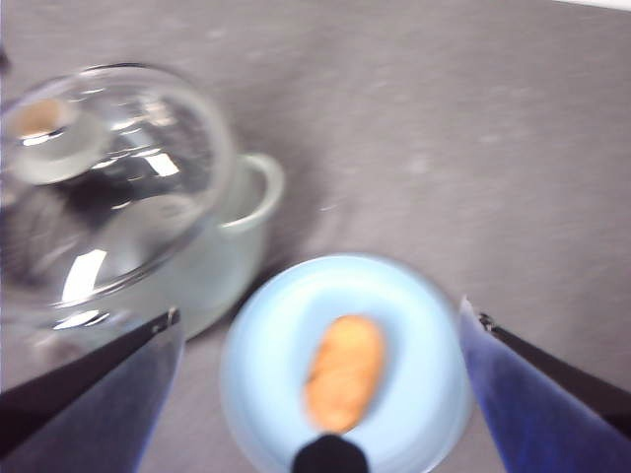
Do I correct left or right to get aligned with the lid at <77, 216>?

left

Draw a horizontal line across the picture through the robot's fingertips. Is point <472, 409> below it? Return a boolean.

true

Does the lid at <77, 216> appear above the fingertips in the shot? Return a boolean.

true

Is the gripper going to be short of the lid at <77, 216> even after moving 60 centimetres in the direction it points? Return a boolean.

false

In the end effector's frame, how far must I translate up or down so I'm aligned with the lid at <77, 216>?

7.0 centimetres down

